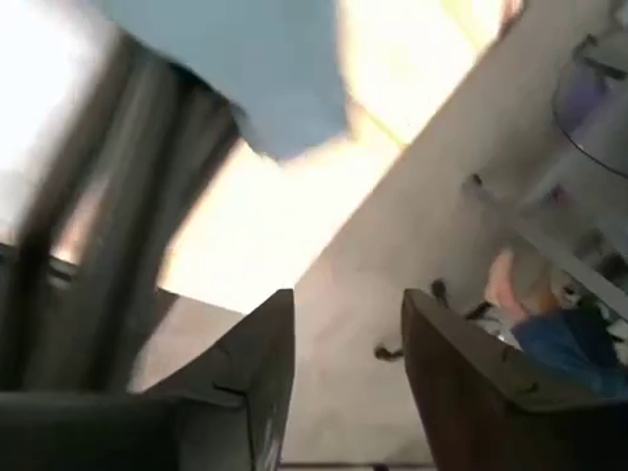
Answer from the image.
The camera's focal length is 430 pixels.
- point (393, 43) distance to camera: 266 mm
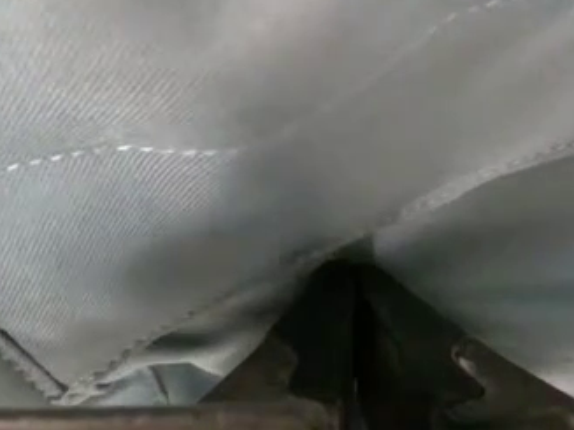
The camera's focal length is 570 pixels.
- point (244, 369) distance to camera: 66 mm
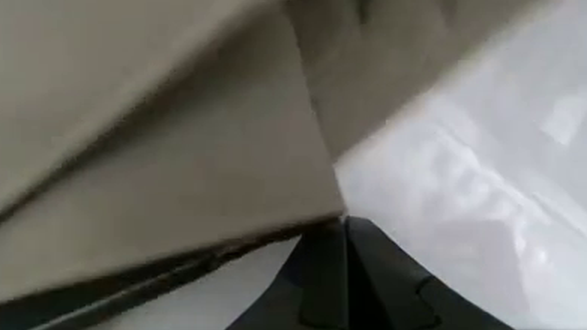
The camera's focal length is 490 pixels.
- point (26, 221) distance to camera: 121 mm
